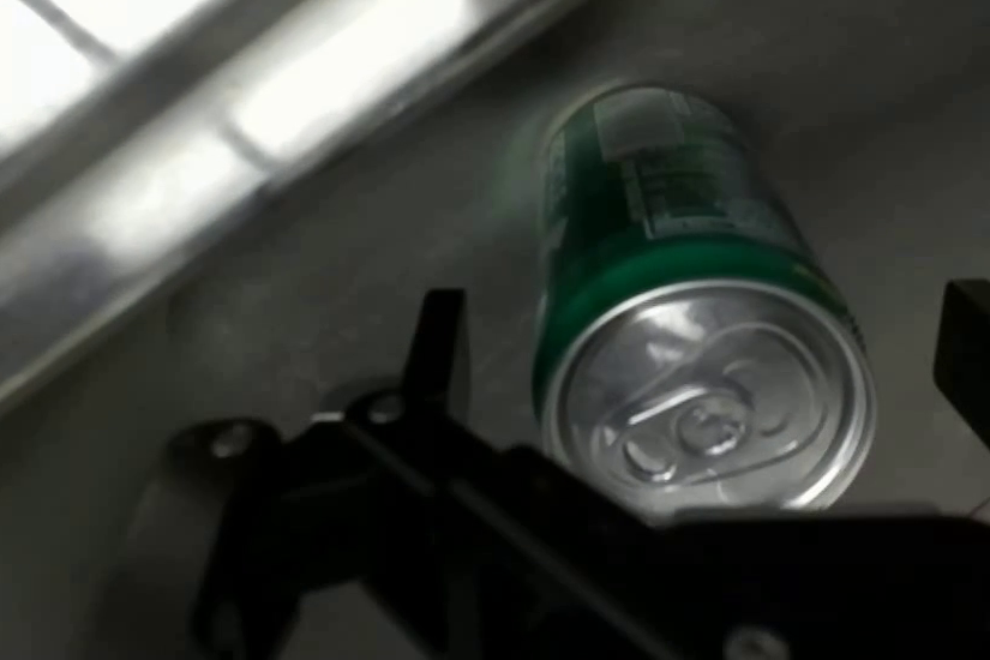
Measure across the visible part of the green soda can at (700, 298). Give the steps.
Actual size ≈ 4.8 cm
Opposite edges: (543, 309), (836, 289)
Size in pixels = √((836 - 543)² + (309 - 289)²) = 294 px
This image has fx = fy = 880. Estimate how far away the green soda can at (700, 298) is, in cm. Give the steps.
Depth = focal length × actual size / size in pixels = 880 × 4.8 / 294 = 14.4 cm
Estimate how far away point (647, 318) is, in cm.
13.9
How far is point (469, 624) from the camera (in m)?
0.101
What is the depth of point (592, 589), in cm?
7.9
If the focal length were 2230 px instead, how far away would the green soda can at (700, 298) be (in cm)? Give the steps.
Depth = focal length × actual size / size in pixels = 2230 × 4.8 / 294 = 36.4 cm
